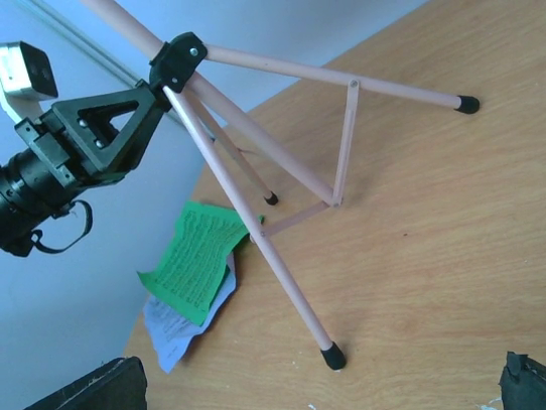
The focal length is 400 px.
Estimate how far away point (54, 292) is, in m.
0.773
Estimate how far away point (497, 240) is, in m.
0.359
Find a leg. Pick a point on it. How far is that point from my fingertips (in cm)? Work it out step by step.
Where the fingertips would meet: at (322, 379), depth ≈ 9.5 cm
Leg: at (334, 357), depth ≈ 39.7 cm
Forward = object depth − fingertip depth = 39.7 − 9.5 = 30.2 cm
Right of the fingertips ≈ 1.5 cm
Down from the fingertips ≈ 8.5 cm
Distance = √(forward² + right² + down²) = √(30.2² + 1.5² + 8.5²) = 31.4 cm
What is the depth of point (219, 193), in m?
0.836
